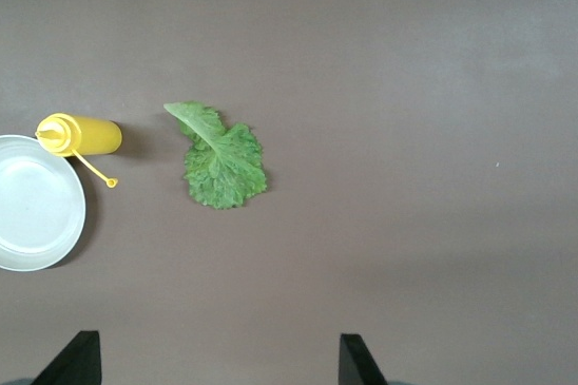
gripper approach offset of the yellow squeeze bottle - 30.6 centimetres.
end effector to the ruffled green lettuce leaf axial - 41.0 centimetres.
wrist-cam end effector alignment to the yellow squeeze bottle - 17.5 centimetres left, 9.1 centimetres up.
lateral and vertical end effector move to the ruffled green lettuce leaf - 2.7 centimetres left, 6.2 centimetres up.
